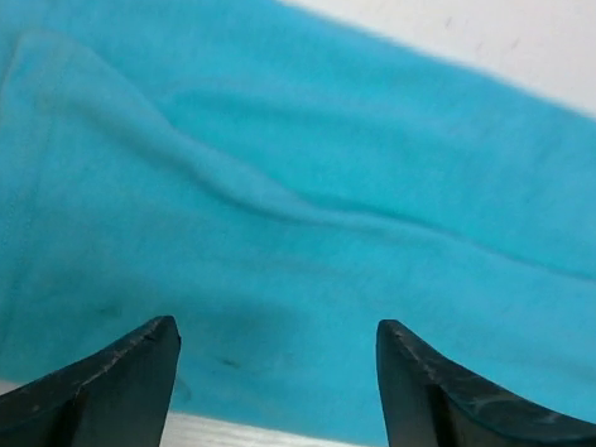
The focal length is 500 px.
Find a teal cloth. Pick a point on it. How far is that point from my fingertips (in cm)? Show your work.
Where the fingertips would meet: pixel (274, 329), depth ≈ 14.9 cm
Teal cloth: pixel (193, 149), depth ≈ 20.0 cm
Forward = object depth - fingertip depth = 20.0 - 14.9 = 5.1 cm
Right of the fingertips ≈ -3.4 cm
Down from the fingertips ≈ -6.7 cm
Straight-line distance = √(forward² + right² + down²) = √(5.1² + (-3.4)² + (-6.7)²) = 9.1 cm
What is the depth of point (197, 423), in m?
0.204
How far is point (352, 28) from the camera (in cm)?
21.5
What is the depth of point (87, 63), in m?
0.190
